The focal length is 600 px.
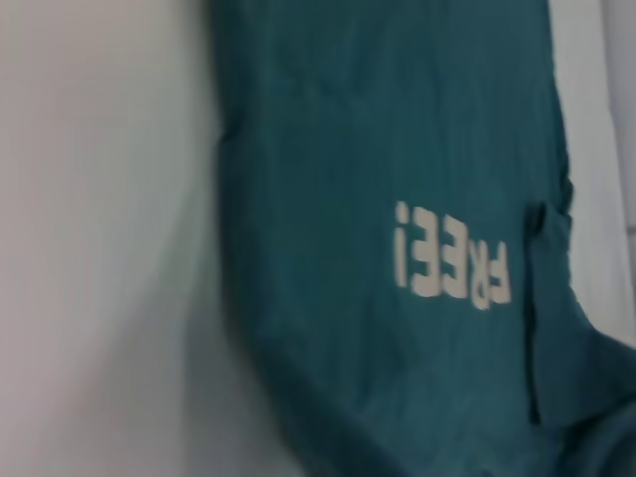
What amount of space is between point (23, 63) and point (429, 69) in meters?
0.285

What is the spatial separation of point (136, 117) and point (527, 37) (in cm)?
48.2

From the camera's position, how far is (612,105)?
2.965ft

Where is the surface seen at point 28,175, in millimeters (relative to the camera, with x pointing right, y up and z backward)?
(-85, 20, -184)

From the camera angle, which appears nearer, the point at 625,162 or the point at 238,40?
the point at 238,40

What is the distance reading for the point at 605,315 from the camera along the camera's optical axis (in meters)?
0.702

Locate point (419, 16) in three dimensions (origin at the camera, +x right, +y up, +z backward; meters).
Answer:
(0.072, 0.151, -0.407)

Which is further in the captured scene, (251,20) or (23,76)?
(251,20)

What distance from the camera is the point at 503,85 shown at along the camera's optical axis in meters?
0.517

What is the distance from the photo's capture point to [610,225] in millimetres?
790

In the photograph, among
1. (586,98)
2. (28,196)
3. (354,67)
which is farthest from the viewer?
(586,98)

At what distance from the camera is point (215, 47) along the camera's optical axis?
254mm

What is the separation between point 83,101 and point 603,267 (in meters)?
0.677

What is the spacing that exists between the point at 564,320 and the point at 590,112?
0.353 metres

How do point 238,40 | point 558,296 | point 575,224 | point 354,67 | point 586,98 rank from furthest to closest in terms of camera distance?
1. point 586,98
2. point 575,224
3. point 558,296
4. point 354,67
5. point 238,40

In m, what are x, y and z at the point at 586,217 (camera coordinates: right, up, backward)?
(0.314, 0.029, -0.695)

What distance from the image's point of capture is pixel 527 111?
559 mm

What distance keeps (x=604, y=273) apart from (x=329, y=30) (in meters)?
0.551

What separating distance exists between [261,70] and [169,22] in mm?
46

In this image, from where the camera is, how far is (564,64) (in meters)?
0.708

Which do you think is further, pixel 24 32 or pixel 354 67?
pixel 354 67

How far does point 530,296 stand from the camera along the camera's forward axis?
520mm

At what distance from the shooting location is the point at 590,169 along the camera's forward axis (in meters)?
0.741
